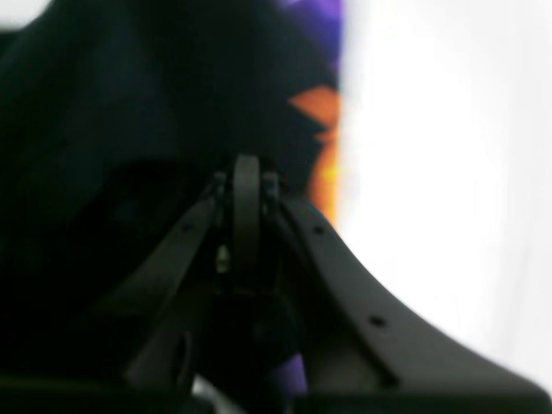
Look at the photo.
> Tell me which of pixel (344,259) and pixel (153,115) sits nearer to the lens. Tell me briefly.
pixel (344,259)
> Depth to pixel (142,138), please. Tell me briefly.
154 millimeters, roughly.
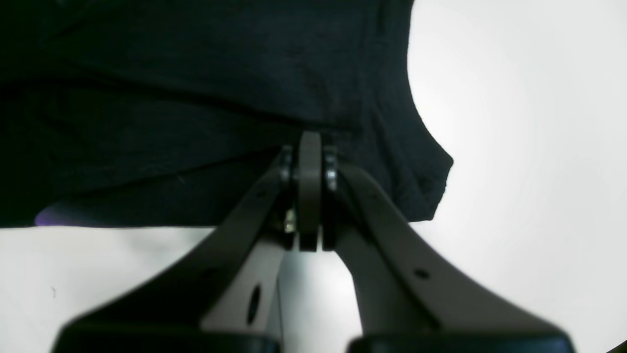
> Tell me which of pixel (176,225) and pixel (313,208) sits nearer to the lens. Tell me briefly.
pixel (313,208)
> Depth to pixel (346,307), please. Tell me briefly.
182 millimeters, roughly.
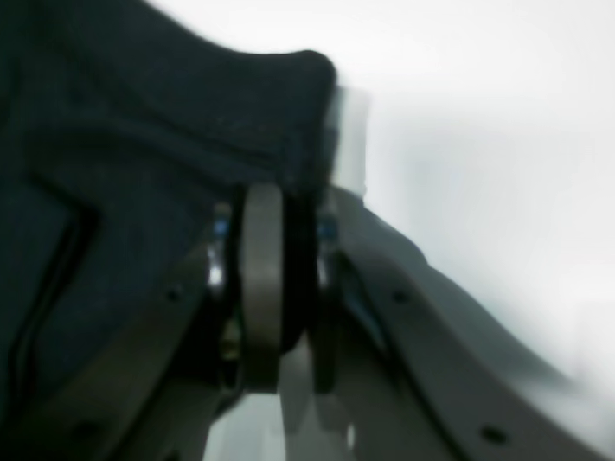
> Depth to pixel (407,129), please. Tell me briefly.
128 millimeters, roughly.
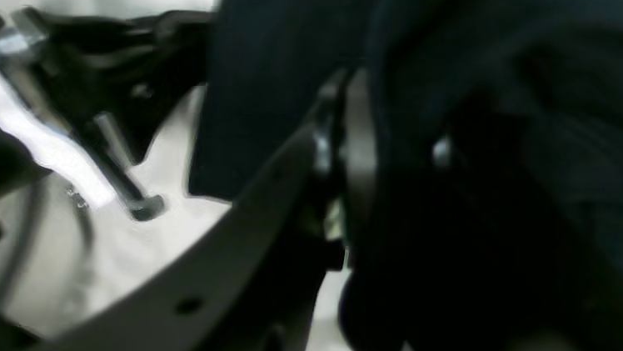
> Depth to pixel (181,288), please. Tell me briefly.
63 millimeters, roughly.
